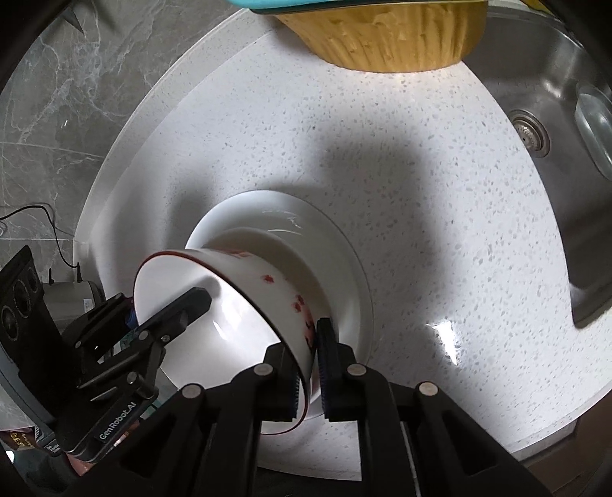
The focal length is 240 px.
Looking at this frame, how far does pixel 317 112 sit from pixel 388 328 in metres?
0.203

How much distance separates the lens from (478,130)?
131mm

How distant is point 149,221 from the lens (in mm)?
320

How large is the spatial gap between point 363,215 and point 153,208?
1.066 ft

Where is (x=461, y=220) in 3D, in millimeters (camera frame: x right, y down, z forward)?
(115, -33, 145)

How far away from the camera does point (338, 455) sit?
0.613 ft

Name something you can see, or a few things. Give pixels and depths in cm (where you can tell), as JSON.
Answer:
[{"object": "white bowl", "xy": [267, 275]}, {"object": "steel sink", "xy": [554, 95]}, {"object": "wide white plate", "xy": [337, 237], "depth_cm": 14.8}]

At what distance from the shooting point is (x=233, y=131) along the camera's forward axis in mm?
237

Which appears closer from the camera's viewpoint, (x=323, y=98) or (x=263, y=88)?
(x=323, y=98)

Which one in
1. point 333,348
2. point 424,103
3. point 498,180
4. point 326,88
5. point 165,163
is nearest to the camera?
point 333,348

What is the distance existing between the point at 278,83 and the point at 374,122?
132 millimetres

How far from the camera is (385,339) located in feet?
0.560

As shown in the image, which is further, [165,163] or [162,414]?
[165,163]

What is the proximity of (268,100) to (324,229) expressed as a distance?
184 mm

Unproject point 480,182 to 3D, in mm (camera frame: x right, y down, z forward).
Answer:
(133, -63, 136)

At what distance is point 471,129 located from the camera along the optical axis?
0.438 ft

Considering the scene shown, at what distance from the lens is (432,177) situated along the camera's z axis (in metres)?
0.153

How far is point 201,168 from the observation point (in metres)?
0.260
